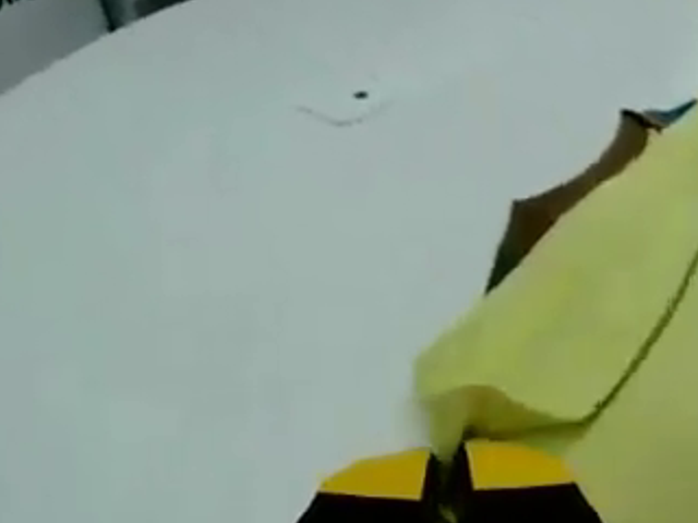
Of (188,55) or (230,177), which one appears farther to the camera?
(188,55)

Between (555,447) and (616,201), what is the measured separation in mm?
107

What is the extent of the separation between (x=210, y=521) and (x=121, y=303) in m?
0.108

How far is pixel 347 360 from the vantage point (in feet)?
0.504

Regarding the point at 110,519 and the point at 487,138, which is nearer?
the point at 110,519

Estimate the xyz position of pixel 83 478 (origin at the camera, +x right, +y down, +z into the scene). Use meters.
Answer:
(-0.098, 0.077, 0.133)

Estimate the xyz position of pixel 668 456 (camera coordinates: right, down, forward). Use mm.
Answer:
(84, 56, 96)

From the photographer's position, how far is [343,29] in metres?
0.403

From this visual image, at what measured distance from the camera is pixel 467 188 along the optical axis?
20.7 centimetres

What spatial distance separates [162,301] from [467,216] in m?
0.136

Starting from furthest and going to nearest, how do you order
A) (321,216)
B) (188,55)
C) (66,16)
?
(66,16), (188,55), (321,216)

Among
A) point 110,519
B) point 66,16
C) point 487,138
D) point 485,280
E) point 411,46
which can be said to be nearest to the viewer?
point 110,519

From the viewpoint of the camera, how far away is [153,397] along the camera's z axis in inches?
6.05

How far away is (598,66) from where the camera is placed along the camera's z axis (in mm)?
291

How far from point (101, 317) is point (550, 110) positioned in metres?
0.266

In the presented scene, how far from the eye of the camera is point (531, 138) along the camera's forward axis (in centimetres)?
23.0

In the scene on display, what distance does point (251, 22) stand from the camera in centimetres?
47.7

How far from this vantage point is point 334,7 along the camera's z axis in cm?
47.4

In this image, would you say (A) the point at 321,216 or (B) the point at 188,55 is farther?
(B) the point at 188,55

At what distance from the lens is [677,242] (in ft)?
0.479

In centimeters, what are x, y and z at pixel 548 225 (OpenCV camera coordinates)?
(7.9, -1.4, 17.3)

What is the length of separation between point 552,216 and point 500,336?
0.073 meters

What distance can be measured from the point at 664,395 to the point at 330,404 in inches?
4.03
